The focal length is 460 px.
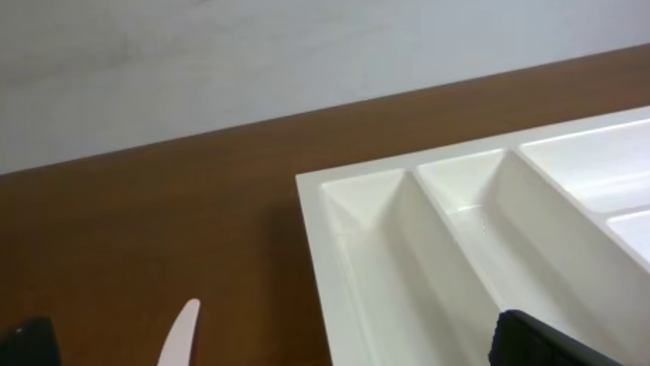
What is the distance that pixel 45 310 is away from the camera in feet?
1.171

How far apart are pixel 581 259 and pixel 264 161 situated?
12.72 inches

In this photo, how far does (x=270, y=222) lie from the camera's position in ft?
1.382

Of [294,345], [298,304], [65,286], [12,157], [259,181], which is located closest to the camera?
[294,345]

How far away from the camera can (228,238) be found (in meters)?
0.408

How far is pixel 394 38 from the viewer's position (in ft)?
1.958

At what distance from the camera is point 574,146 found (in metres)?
0.393

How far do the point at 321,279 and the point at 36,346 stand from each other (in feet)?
0.689

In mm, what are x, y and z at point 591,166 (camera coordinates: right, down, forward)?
(219, -14, 403)

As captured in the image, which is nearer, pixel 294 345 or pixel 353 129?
pixel 294 345

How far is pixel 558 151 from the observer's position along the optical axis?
393mm

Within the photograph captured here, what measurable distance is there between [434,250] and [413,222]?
39mm

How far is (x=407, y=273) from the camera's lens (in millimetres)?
346

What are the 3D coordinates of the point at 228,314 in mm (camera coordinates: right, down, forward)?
(-71, 96, 331)

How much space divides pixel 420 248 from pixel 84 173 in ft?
1.436

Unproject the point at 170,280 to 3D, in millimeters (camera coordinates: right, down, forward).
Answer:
(-128, 81, 370)

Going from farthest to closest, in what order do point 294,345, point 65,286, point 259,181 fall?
1. point 259,181
2. point 65,286
3. point 294,345

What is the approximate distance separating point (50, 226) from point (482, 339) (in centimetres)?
43.0

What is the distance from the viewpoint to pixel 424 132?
52.9cm

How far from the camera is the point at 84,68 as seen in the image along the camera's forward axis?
54.9 centimetres

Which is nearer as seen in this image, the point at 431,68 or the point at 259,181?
the point at 259,181

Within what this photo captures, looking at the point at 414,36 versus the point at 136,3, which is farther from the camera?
the point at 414,36

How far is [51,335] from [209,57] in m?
0.524
